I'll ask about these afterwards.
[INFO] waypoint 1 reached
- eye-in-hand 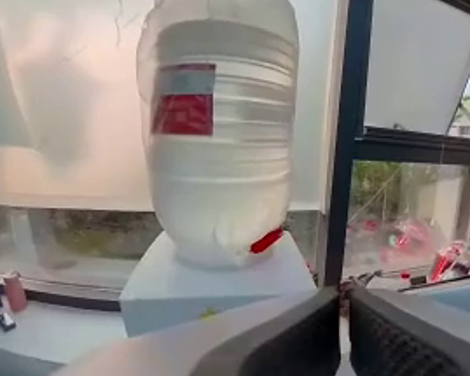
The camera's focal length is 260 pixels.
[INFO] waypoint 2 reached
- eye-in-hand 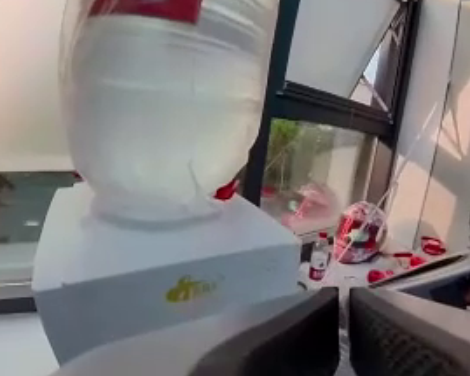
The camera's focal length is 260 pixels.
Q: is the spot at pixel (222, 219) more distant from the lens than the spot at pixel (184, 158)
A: Yes.
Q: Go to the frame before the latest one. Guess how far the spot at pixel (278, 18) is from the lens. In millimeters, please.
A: 367 millimeters.
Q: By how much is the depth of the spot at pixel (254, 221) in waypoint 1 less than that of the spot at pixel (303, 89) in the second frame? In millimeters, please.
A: 500 millimeters.
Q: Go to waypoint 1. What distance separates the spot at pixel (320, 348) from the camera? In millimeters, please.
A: 87 millimeters.
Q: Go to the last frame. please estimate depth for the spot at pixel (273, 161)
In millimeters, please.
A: 1295 millimeters.
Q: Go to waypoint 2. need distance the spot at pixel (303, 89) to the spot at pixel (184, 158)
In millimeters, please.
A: 782 millimeters.
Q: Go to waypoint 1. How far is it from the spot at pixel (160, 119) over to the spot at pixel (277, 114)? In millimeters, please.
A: 172 millimeters.
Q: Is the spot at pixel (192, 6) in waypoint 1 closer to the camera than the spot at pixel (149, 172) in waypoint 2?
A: No.
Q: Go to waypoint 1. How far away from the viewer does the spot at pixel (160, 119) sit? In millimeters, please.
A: 397 millimeters.
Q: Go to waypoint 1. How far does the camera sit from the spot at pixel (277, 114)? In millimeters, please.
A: 392 millimeters.
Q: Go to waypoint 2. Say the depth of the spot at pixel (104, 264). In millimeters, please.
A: 248 millimeters.
